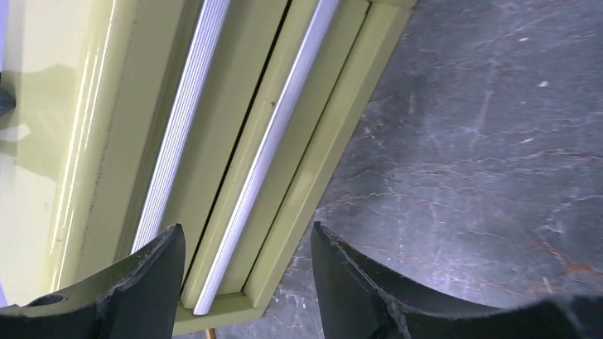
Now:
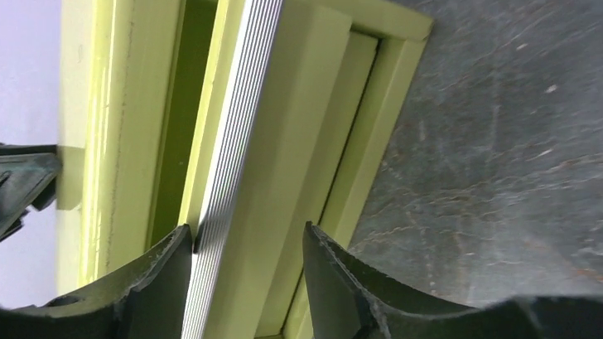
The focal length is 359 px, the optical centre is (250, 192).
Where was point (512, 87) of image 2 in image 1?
[507, 76]
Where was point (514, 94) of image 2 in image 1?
[509, 83]
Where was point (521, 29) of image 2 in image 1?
[526, 22]
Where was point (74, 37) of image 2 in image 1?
out of view
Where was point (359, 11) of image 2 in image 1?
out of view
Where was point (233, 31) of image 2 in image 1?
out of view
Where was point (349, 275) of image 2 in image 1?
on the gripper
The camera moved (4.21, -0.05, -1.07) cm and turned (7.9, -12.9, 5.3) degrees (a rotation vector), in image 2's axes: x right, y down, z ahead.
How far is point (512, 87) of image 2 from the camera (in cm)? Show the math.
In image 1: (507, 76)
Lens distortion: small
Without the rotation = (507, 76) rotated by (-7.9, 12.9, -5.3) degrees = (626, 79)
Parallax in x = 626 - 512 = 114 px
Pixels from centre = 626 - 250 = 376 px
Depth = (focal length * move right - pixels from centre * move ahead) / parallax = (359 * 4.21 - 376 * (-1.07)) / 114 = (1511.39 - (-402.32)) / 114 = 1913.71 / 114 = 16.8 cm
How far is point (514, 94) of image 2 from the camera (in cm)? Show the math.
In image 1: (509, 83)
Lens distortion: small
Without the rotation = (509, 83) rotated by (-7.9, 12.9, -5.3) degrees = (631, 87)
Parallax in x = 631 - 514 = 117 px
Pixels from centre = 631 - 250 = 381 px
Depth = (focal length * move right - pixels from centre * move ahead) / parallax = (359 * 4.21 - 381 * (-1.07)) / 117 = (1511.39 - (-407.67)) / 117 = 1919.06 / 117 = 16.4 cm
